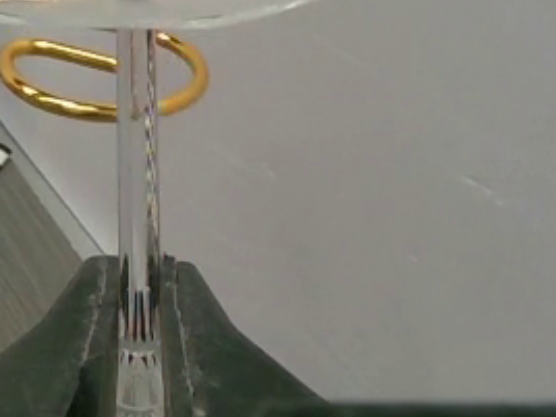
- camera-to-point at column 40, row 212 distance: 24 inches
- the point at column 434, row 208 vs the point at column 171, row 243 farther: the point at column 171, row 243
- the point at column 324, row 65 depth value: 14 inches
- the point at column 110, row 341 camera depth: 4 inches
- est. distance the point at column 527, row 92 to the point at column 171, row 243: 11 inches
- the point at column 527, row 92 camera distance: 11 inches
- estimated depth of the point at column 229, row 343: 4 inches
